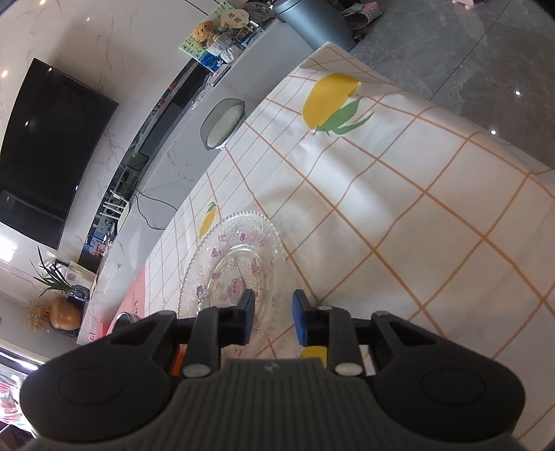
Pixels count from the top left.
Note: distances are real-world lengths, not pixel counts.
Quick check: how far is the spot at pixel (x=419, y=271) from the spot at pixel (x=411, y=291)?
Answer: 1.1 centimetres
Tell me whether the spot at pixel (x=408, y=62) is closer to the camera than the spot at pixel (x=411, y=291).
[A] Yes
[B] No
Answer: [B] No
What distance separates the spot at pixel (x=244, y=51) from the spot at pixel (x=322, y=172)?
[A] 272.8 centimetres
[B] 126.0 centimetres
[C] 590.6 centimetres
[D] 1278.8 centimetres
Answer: [B] 126.0 centimetres
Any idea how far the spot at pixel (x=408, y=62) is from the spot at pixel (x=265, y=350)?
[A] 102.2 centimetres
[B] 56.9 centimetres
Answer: [A] 102.2 centimetres
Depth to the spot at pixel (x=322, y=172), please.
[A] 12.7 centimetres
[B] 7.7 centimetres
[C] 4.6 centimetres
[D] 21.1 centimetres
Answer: [D] 21.1 centimetres
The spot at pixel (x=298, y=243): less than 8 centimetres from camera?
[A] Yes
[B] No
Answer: [B] No
